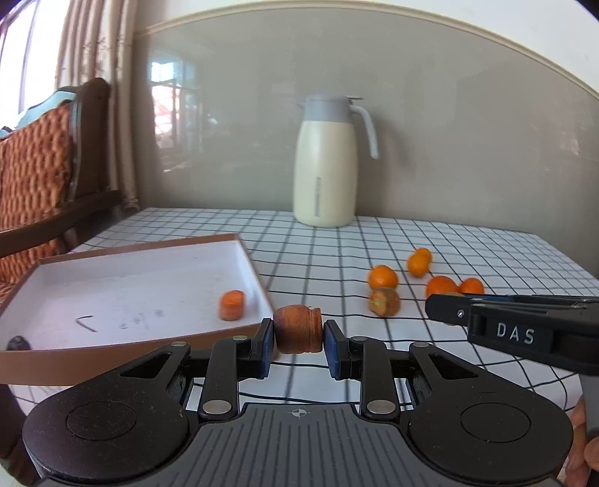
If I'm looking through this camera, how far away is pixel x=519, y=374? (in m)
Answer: 0.199
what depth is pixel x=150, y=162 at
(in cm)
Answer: 69.3
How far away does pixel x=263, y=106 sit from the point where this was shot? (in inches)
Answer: 24.1
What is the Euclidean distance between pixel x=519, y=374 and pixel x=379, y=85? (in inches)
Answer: 25.4
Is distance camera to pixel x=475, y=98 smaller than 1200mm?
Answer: Yep
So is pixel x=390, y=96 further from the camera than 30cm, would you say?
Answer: Yep
